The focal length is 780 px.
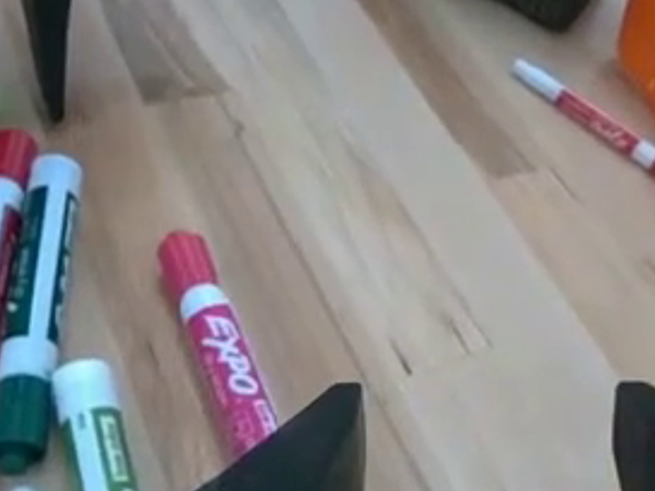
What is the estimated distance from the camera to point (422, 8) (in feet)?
1.444

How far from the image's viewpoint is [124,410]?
0.265 m

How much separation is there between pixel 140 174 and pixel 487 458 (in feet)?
0.586

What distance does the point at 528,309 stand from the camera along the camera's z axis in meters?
0.317

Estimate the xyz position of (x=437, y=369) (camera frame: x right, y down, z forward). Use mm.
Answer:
(42, 47, 293)

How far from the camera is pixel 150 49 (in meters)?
0.380

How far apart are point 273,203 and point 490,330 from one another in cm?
10.4

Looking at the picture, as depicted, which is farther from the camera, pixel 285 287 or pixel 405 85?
pixel 405 85

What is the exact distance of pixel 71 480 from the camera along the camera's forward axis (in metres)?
0.248

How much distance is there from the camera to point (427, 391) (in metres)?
0.286

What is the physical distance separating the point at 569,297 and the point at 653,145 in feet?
0.409

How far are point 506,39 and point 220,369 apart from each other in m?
0.269

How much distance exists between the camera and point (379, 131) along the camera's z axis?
0.370 metres

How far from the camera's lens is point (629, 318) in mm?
322

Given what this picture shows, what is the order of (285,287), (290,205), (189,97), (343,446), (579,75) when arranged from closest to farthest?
(343,446)
(285,287)
(290,205)
(189,97)
(579,75)

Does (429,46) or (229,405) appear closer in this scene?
(229,405)

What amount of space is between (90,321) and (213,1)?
19.9 centimetres

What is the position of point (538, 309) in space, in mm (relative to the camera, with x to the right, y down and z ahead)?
(88, 27, 318)

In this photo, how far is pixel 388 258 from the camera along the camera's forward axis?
1.060ft

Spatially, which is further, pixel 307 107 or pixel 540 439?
pixel 307 107

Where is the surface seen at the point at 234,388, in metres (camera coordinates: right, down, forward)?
(-0.029, 0.047, 0.259)

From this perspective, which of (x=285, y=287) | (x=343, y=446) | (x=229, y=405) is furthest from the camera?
(x=285, y=287)

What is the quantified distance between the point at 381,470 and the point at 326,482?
0.194 metres
